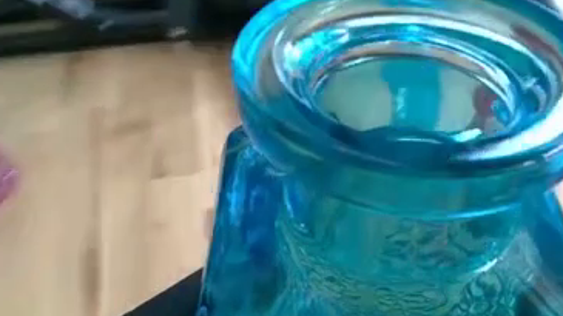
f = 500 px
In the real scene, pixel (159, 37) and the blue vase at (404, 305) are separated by five hundred fifty-four millimetres, point to point.
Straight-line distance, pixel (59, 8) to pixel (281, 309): five hundred thirty-seven millimetres.
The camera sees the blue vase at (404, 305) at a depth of seventy millimetres.
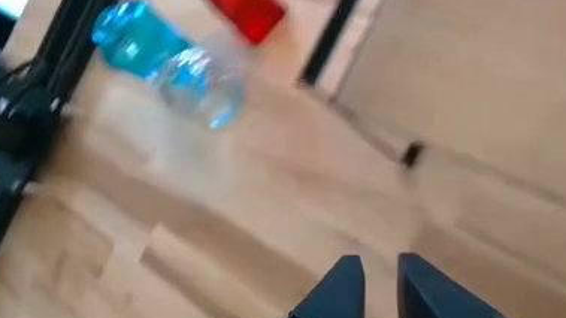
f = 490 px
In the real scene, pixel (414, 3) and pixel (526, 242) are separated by one hundred ninety millimetres, point to point.
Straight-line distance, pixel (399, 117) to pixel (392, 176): one hundred fifty-six millimetres.
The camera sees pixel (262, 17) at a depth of four hundred eighty-five millimetres.
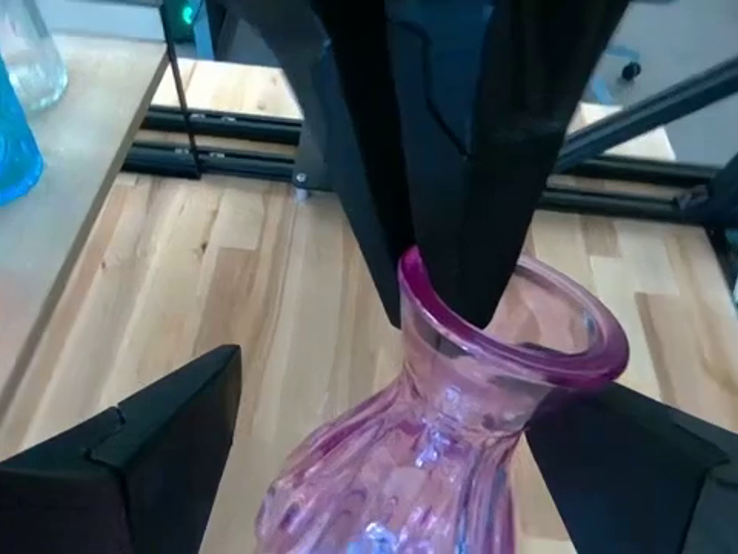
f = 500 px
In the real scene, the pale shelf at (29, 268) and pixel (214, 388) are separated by two hundred thirty-three millimetres, point to point.
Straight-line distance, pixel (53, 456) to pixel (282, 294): three hundred seventy-eight millimetres.
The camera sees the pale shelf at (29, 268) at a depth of two hundred fifty-seven millimetres.
